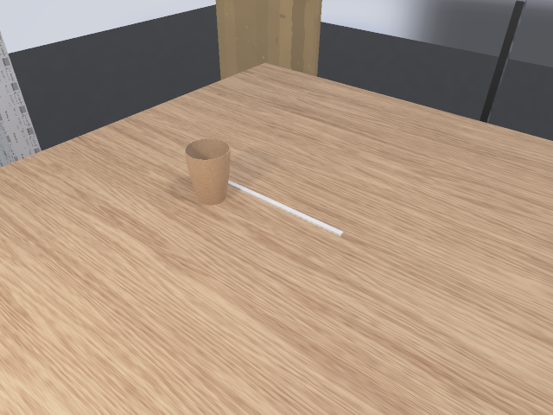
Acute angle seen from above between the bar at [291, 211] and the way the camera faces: 53 deg
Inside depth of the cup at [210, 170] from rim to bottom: 4.0 inches
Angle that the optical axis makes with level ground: 36 deg
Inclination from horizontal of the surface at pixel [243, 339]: 0 deg
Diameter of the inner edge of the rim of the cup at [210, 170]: 3.1 inches
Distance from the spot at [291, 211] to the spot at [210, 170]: 6.4 inches
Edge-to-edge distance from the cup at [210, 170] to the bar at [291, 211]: 0.9 inches
